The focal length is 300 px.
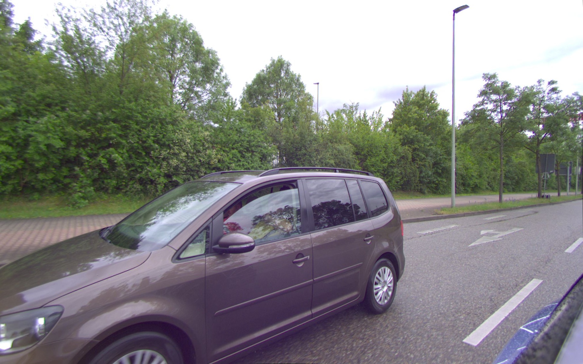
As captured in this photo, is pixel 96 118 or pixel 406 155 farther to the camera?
pixel 406 155

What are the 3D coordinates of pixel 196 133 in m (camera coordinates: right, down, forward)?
(-4.41, -2.08, 14.60)

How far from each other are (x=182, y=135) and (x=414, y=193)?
66.3 feet

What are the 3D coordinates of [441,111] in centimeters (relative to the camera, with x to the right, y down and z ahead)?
(1410, -589, 2759)

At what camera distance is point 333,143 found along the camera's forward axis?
2119cm

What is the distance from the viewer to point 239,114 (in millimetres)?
17704

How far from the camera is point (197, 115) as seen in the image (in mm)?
19111

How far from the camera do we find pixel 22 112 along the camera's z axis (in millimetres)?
10898

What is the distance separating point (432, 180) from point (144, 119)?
1012 inches

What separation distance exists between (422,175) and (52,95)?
2590 cm

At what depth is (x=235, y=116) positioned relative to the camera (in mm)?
16102

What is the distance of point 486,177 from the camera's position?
37454 mm

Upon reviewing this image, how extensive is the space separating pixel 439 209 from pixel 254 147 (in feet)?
32.8

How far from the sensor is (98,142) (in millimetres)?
13146

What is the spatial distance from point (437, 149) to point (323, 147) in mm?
13654

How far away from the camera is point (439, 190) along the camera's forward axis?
28693mm

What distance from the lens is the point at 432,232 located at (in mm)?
8873

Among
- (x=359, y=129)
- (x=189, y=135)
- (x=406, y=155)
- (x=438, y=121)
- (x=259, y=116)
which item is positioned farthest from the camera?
(x=438, y=121)

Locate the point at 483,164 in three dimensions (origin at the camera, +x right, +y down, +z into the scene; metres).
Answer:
(23.72, -1.67, 36.46)

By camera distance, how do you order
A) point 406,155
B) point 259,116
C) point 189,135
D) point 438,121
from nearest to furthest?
1. point 189,135
2. point 259,116
3. point 406,155
4. point 438,121

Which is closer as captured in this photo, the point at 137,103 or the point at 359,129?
the point at 137,103

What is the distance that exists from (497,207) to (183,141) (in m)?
16.9
